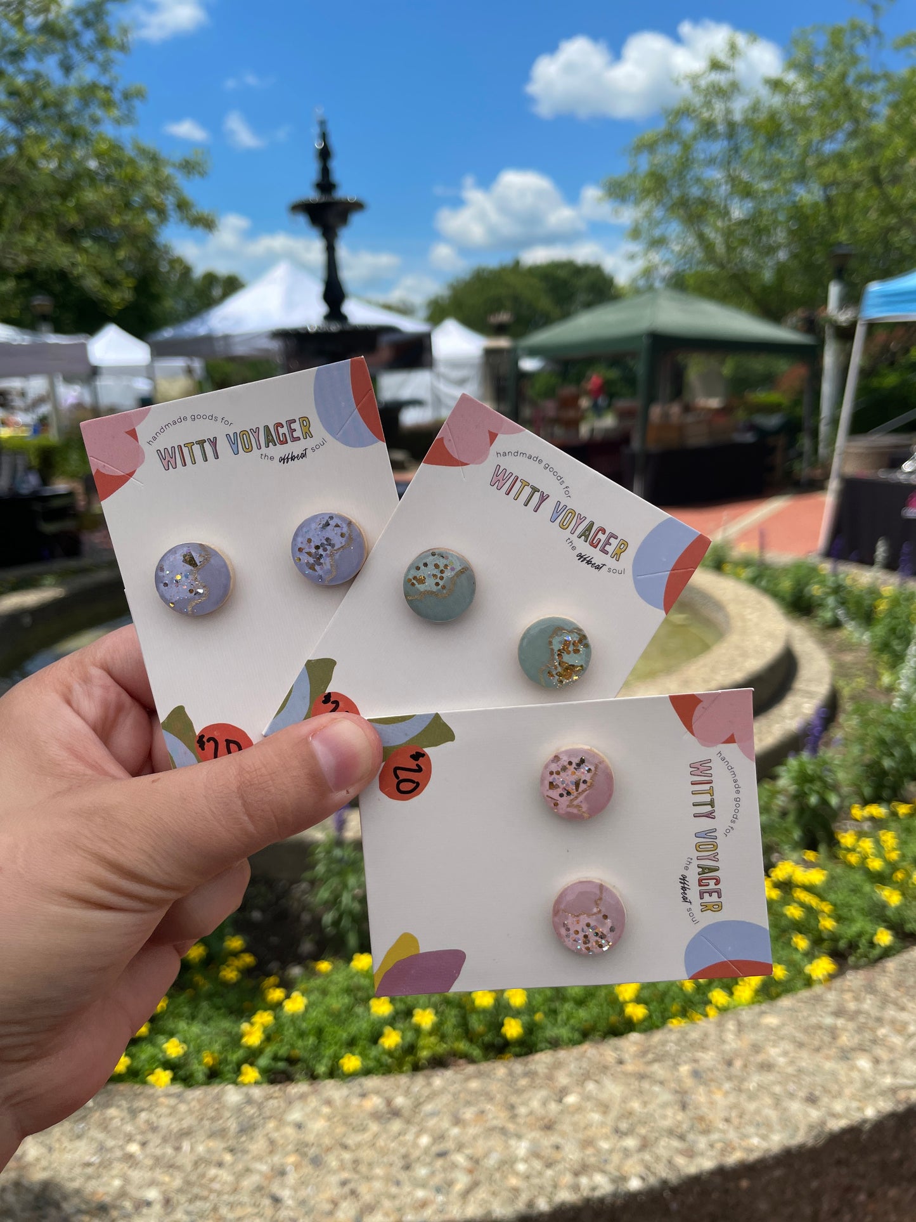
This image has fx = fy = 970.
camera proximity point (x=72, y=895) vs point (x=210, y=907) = Point (x=72, y=895)
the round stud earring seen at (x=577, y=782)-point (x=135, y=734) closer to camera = The round stud earring seen at (x=577, y=782)
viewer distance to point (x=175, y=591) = 21 centimetres
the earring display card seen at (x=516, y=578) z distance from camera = 21 centimetres
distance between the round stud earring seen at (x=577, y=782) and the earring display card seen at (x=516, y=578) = 5 centimetres
